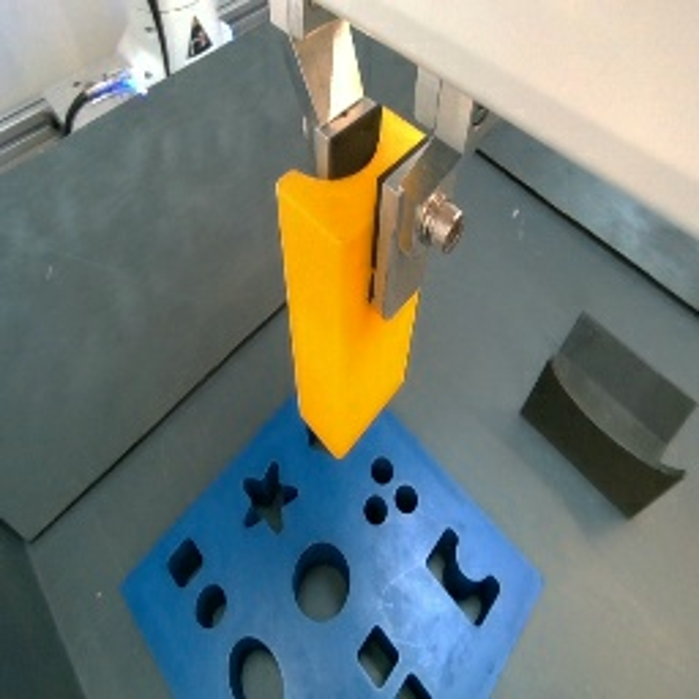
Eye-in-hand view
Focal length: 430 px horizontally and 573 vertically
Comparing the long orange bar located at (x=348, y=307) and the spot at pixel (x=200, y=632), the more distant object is the spot at pixel (x=200, y=632).
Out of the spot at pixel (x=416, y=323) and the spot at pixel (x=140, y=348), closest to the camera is the spot at pixel (x=140, y=348).
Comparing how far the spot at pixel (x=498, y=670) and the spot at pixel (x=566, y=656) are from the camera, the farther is the spot at pixel (x=566, y=656).
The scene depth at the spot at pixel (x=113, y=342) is 39 cm.
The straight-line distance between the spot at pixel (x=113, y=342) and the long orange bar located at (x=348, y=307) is 33 cm.
